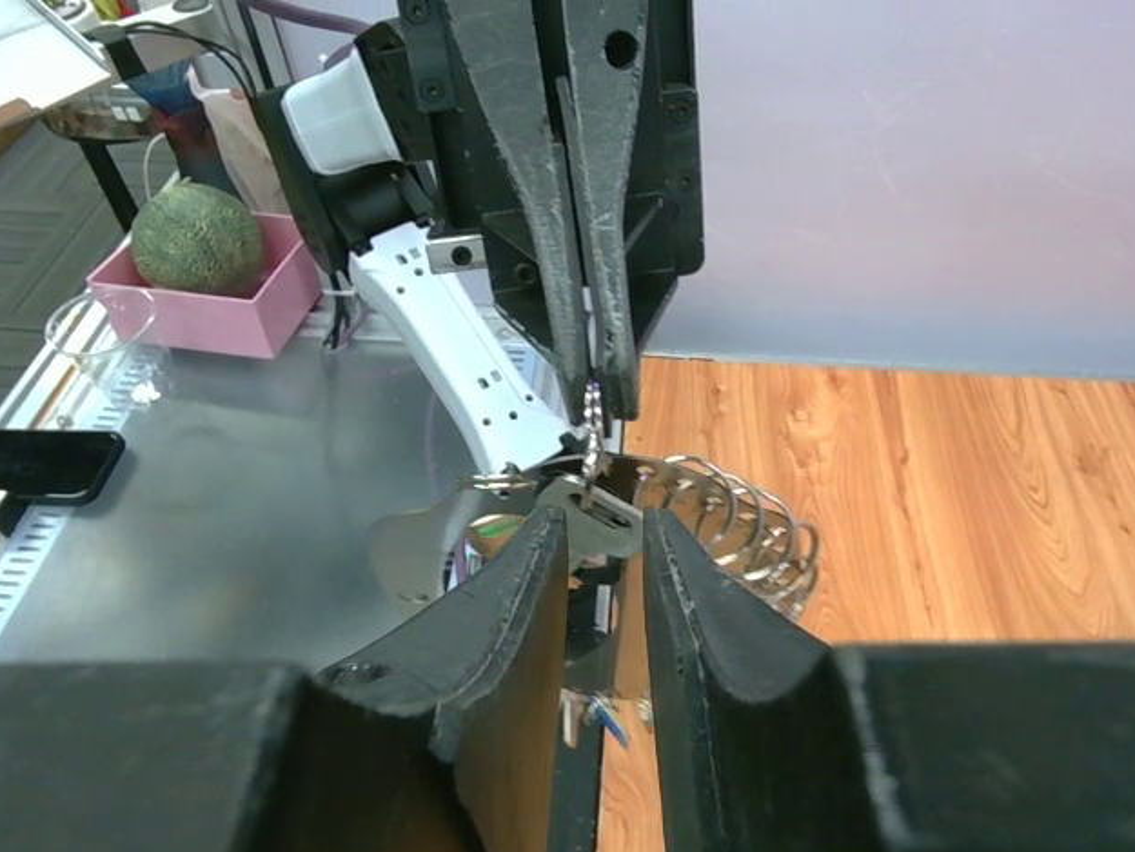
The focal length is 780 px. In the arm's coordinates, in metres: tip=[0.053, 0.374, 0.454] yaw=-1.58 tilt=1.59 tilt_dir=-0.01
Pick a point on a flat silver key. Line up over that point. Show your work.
Flat silver key: at (607, 509)
Where the gripper would land: below the image
Gap right in the image ≈ 0.005 m
Gap up in the image ≈ 0.010 m
Image right, in the arm's axes = (cos(yaw), sin(yaw)) = (cos(-1.58), sin(-1.58)) = (-0.009, -1.000)
Image up, in the arm's axes = (-sin(yaw), cos(yaw)) = (1.000, -0.009)
Move = gap right * image right + gap up * image up = 0.005 * (-0.009, -1.000) + 0.010 * (1.000, -0.009) = (0.010, -0.005) m
Target = tip + move = (0.053, 0.374) + (0.010, -0.005) = (0.063, 0.369) m
Distance to move = sqrt(0.010^2 + (-0.005)^2) = 0.011 m
Already lined up (within 0.02 m)? 0.011 < 0.02, so yes
